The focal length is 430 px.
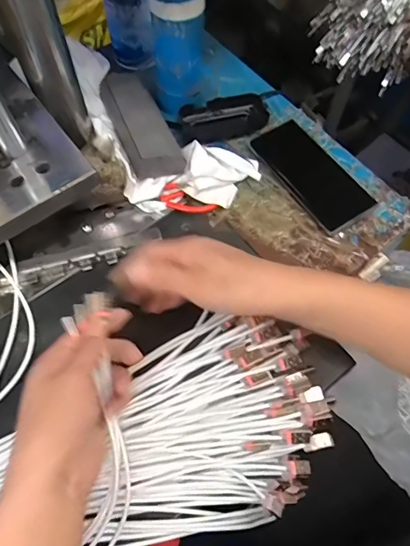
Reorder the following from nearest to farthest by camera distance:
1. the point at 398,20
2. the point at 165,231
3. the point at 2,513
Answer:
1. the point at 2,513
2. the point at 165,231
3. the point at 398,20

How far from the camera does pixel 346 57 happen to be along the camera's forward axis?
695 millimetres

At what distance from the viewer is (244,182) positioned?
1.679 feet

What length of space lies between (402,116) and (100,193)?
1.32 metres

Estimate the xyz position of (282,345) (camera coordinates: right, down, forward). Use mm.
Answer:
(78, 73, 429)

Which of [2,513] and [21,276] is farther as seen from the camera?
[21,276]

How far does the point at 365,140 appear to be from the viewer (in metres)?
1.72

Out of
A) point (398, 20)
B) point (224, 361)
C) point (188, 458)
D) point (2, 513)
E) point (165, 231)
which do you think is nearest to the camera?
point (2, 513)

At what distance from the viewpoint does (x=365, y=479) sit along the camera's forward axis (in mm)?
524

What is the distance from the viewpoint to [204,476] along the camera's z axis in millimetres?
372

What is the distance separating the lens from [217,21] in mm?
1534

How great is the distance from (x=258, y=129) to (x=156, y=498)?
44.2 cm

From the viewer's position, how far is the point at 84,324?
13.95 inches

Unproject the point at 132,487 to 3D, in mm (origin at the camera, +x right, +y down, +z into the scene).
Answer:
(-60, 178, 353)

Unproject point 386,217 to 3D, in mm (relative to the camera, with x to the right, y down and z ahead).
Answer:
(210, -64, 492)

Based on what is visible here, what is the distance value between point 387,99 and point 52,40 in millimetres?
1329

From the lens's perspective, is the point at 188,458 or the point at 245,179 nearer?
the point at 188,458

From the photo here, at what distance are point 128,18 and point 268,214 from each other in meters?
0.30

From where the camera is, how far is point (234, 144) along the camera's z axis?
1.777ft

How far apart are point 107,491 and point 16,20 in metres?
0.40

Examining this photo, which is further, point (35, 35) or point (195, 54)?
point (195, 54)

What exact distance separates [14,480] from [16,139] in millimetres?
268

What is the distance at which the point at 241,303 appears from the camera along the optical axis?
35.2 centimetres
